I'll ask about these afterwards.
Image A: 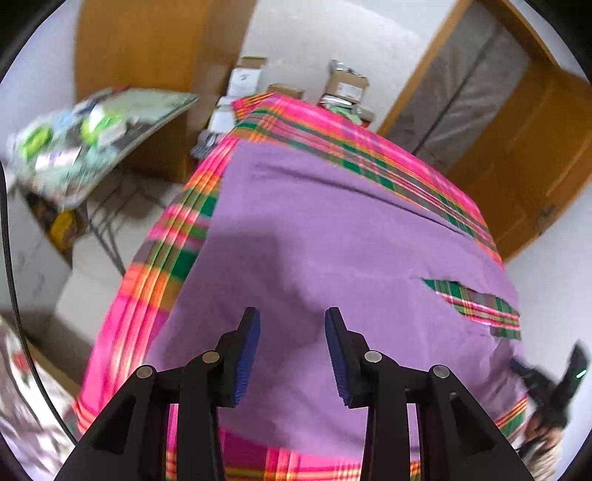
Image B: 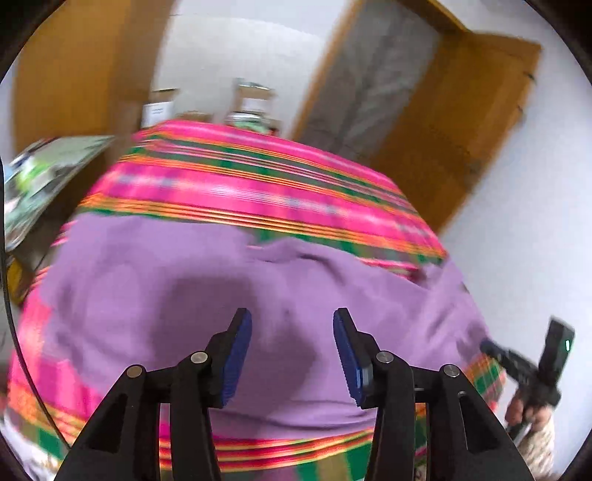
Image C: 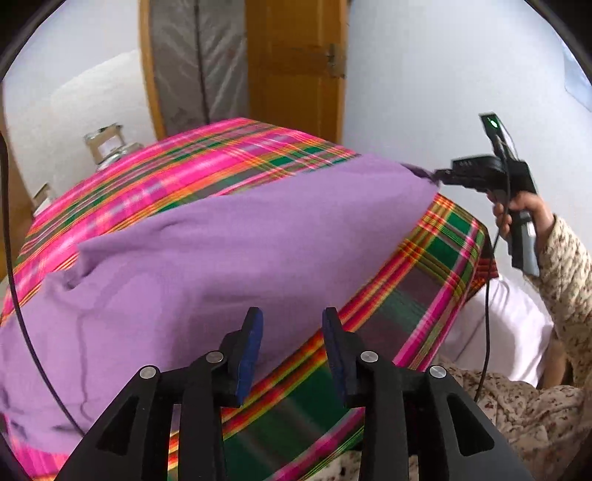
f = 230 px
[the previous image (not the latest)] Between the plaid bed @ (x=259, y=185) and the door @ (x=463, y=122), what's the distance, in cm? approx. 121 centimeters
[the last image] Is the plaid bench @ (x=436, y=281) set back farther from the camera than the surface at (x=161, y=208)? no
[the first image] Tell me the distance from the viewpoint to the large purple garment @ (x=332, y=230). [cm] approx. 25 centimeters
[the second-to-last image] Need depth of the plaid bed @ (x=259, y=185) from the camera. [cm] approx. 38 centimeters
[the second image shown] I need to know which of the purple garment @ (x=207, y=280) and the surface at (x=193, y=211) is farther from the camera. the surface at (x=193, y=211)
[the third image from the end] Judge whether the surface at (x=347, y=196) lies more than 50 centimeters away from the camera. no
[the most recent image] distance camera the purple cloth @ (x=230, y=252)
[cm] approx. 18 centimeters
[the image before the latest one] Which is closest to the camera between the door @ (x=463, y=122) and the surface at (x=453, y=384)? the surface at (x=453, y=384)
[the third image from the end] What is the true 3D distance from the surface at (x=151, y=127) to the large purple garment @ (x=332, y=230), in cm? approx. 61 centimeters
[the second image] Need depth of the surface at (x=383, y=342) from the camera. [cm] approx. 23 centimeters
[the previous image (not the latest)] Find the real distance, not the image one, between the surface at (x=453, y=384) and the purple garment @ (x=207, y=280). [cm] approx. 21 centimeters
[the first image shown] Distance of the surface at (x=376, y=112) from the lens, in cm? approx. 114 centimeters
